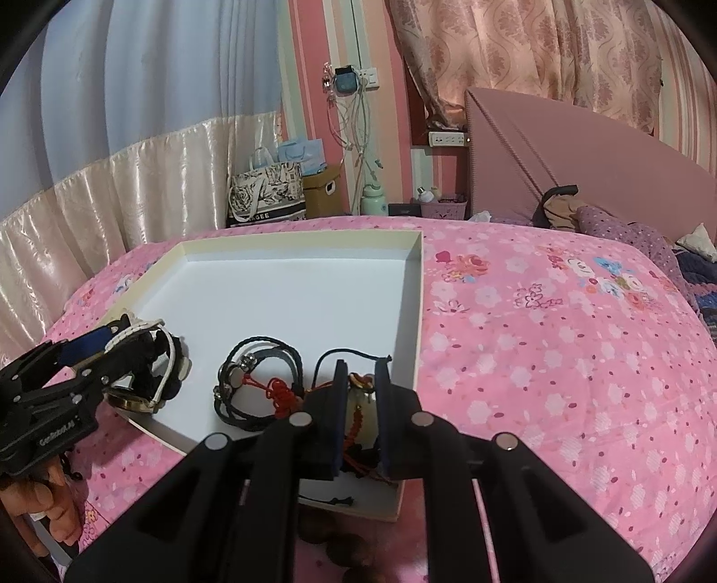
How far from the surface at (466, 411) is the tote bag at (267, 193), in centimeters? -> About 81.1 cm
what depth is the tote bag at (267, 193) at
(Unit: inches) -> About 30.5 in
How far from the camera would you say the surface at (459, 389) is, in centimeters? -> About 15.8 cm
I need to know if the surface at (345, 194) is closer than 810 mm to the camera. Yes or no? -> No
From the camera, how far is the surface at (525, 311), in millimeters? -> About 198 mm
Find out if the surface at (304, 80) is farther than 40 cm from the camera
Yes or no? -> Yes
